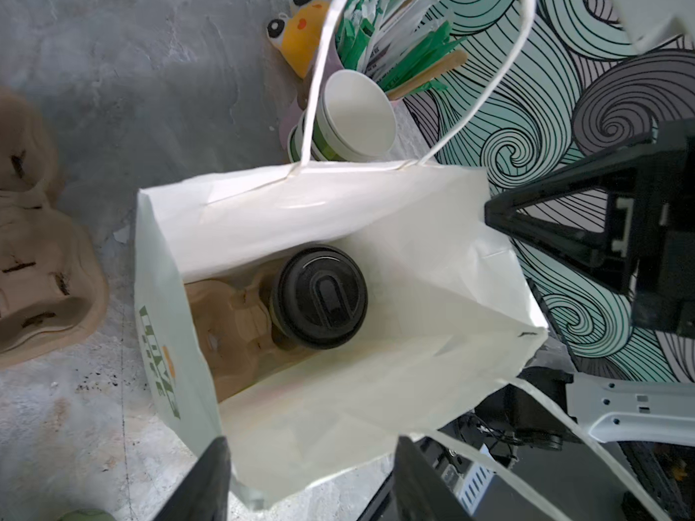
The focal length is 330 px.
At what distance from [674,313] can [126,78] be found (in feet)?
1.678

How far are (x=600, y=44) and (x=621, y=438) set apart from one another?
502 mm

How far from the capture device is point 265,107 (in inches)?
18.88

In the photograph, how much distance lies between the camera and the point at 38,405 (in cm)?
25.8

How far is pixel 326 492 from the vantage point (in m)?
0.379

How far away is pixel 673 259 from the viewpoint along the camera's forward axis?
15.5 centimetres

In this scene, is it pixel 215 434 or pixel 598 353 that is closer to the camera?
pixel 215 434

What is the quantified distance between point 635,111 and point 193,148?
63.7 centimetres

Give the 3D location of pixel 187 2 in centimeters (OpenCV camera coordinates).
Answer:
(-23.1, -34.5, 45.4)

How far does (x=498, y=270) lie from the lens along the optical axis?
24.4 cm

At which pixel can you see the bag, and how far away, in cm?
[307,212], 22.8 cm

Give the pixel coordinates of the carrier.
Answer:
[223,324]

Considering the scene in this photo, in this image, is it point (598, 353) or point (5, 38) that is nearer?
point (5, 38)

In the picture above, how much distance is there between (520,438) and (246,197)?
432mm

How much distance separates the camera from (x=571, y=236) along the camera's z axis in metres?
0.200

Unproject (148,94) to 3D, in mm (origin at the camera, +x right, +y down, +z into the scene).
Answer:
(-246, -190, 385)

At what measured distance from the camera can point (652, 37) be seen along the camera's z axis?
14.5cm

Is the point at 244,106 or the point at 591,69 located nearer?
the point at 244,106

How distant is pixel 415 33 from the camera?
1.267ft
